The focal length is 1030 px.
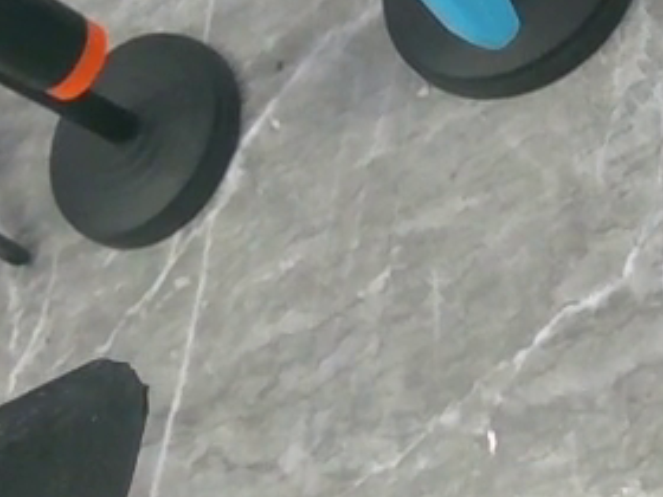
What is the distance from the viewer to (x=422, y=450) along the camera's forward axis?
1.278 feet

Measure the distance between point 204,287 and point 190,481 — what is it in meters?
0.09

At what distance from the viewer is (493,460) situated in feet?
1.22

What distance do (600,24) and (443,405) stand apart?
16.0 cm

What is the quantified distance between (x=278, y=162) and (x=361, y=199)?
0.170 feet

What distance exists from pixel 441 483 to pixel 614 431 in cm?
7.0

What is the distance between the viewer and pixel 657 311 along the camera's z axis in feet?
1.16

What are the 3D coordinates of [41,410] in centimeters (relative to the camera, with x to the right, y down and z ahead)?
(-3.2, 1.8, 12.1)

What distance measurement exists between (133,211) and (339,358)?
0.13 meters

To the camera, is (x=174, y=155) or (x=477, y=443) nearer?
(x=477, y=443)

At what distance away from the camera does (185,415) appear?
1.506 ft

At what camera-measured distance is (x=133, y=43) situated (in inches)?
20.84

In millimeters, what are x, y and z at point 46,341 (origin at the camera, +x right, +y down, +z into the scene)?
(-136, 46, 522)

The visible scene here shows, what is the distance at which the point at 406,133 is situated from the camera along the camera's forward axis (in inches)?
17.25

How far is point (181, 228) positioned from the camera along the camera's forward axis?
49.4 centimetres

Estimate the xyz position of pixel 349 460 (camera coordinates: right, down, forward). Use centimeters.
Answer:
(0.8, 8.3, 40.6)

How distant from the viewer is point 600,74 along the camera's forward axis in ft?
1.29

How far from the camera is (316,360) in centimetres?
42.9

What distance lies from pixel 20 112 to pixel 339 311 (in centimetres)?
25.6
